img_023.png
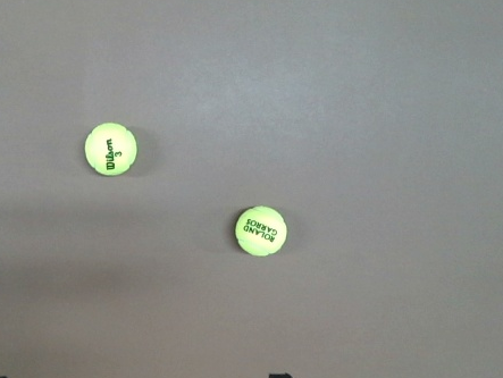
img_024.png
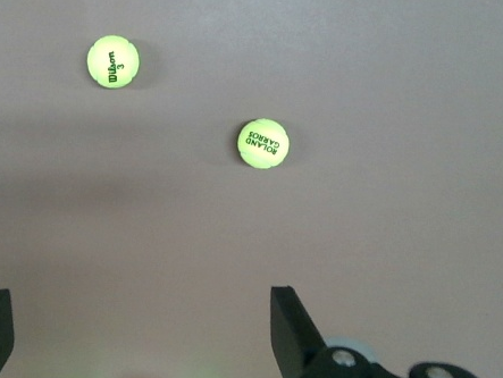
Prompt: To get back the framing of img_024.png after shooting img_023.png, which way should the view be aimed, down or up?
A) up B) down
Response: B) down

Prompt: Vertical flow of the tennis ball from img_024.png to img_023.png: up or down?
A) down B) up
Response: A) down

